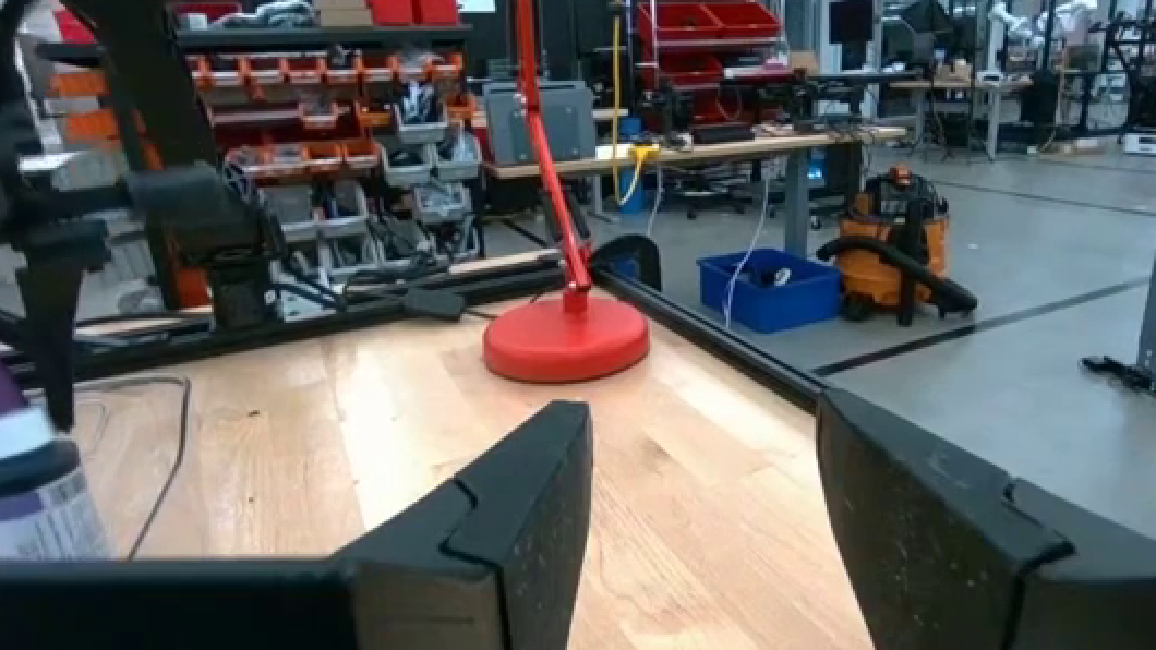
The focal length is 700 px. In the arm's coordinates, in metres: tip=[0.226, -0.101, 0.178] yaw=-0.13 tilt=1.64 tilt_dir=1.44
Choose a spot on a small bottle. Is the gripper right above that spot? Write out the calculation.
Small bottle: pixel (27, 478)
Spot straight below the gripper: below the picture
Offset right in the picture ≈ -0.246 m
Offset up in the picture ≈ 0.130 m
Picture right, in the arm's axes = (cos(yaw), sin(yaw)) = (cos(-0.13), sin(-0.13)) = (0.992, -0.130)
Picture up, in the arm's axes = (-sin(yaw), cos(yaw)) = (0.130, 0.992)
Move = offset right × picture right + offset up × picture up = -0.246 × (0.992, -0.130) + 0.130 × (0.130, 0.992) = (-0.227, 0.161) m
Target = tip + move = (0.226, -0.101) + (-0.227, 0.161) = (-0.001, 0.060) m
Length of the move = √((-0.227)² + 0.161²) = 0.278 m
Lined up (within 0.02 m)? 0.278 ≥ 0.02, so no
